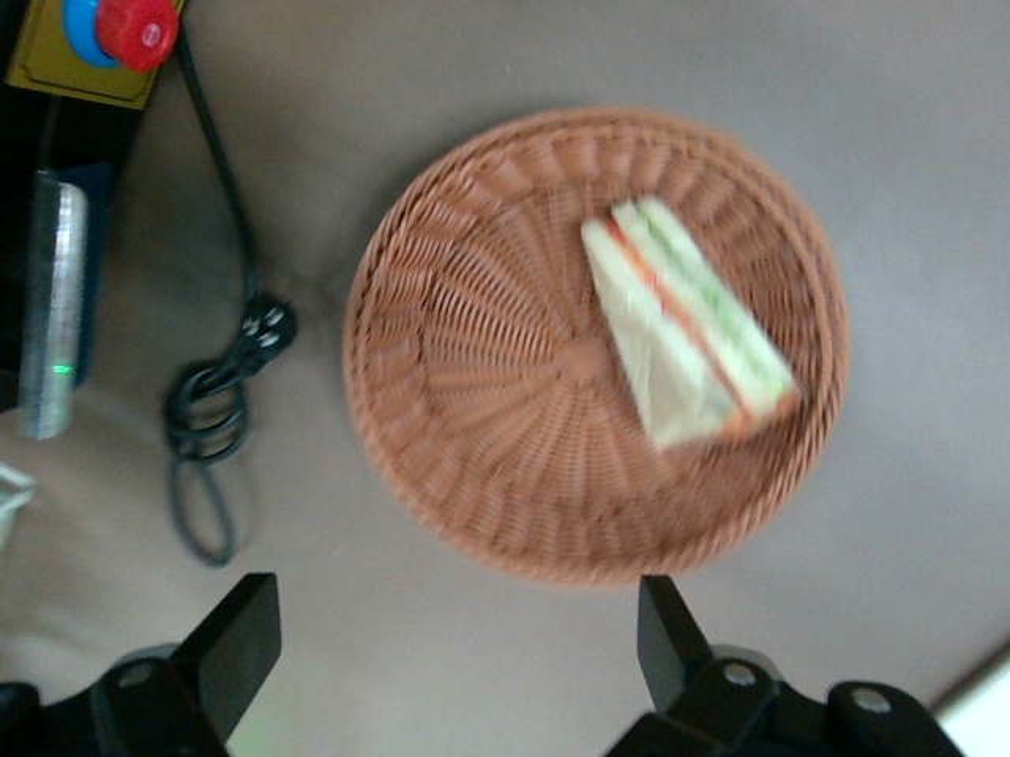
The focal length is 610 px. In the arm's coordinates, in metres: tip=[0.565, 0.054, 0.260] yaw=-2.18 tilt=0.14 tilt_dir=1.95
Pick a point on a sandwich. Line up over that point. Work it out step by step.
Sandwich: at (706, 371)
Spot straight below the gripper: (518, 359)
Gap right in the picture ≈ 0.094 m
Gap up in the picture ≈ 0.022 m
Picture right, in the arm's axes = (cos(yaw), sin(yaw)) = (cos(-2.18), sin(-2.18)) = (-0.572, -0.820)
Picture up, in the arm's axes = (-sin(yaw), cos(yaw)) = (0.820, -0.572)
Move = gap right × picture right + gap up × picture up = 0.094 × (-0.572, -0.820) + 0.022 × (0.820, -0.572) = (-0.036, -0.090) m
Target = tip + move = (0.565, 0.054) + (-0.036, -0.090) = (0.529, -0.036) m
Length of the move = √((-0.036)² + (-0.090)²) = 0.097 m
Lined up before the move (within 0.02 m)? 0.097 ≥ 0.02, so no
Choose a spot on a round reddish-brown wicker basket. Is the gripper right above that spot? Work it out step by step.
Round reddish-brown wicker basket: at (493, 409)
Spot straight below the gripper: (518, 359)
Gap right in the picture ≈ -0.017 m
Gap up in the picture ≈ -0.035 m
Picture right, in the arm's axes = (cos(yaw), sin(yaw)) = (cos(-2.18), sin(-2.18)) = (-0.572, -0.820)
Picture up, in the arm's axes = (-sin(yaw), cos(yaw)) = (0.820, -0.572)
Move = gap right × picture right + gap up × picture up = -0.017 × (-0.572, -0.820) + (-0.035) × (0.820, -0.572) = (-0.019, 0.034) m
Target = tip + move = (0.565, 0.054) + (-0.019, 0.034) = (0.546, 0.088) m
Length of the move = √((-0.019)² + 0.034²) = 0.039 m
Lined up (within 0.02 m)? 0.039 ≥ 0.02, so no
